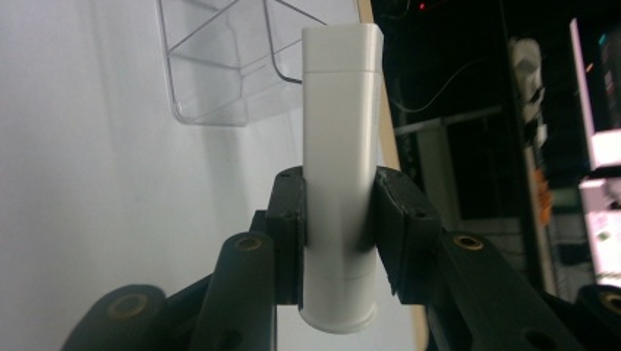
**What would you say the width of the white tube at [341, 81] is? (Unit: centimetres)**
1.7 cm

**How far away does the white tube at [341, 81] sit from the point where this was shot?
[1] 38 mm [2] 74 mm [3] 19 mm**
[2]

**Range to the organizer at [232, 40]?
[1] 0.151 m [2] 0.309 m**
[1]

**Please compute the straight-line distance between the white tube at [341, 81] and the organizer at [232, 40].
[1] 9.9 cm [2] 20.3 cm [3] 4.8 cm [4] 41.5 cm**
[1]

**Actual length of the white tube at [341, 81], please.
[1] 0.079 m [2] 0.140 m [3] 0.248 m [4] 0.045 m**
[1]

